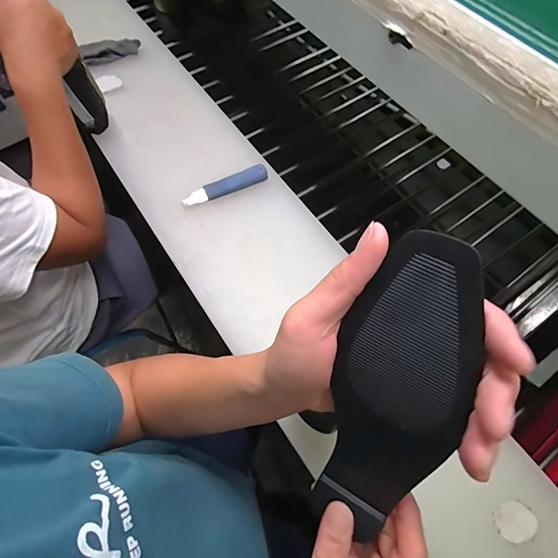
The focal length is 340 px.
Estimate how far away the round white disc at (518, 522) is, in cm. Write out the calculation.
Opposite edges: (493, 522), (538, 522)
Actual size across the line of sight: about 5.3 cm
Apparent size = 538 - 493 = 45 px
Depth = focal length * actual size / apparent size = 340 * 5.3 / 45 = 40.0 cm
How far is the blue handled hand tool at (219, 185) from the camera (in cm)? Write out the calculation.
Opposite edges: (182, 204), (267, 170)
Actual size across the line of sight: about 16.1 cm
Apparent size = sqrt((267 - 182)^2 + (204 - 170)^2) = 92 px
Depth = focal length * actual size / apparent size = 340 * 16.1 / 92 = 59.5 cm
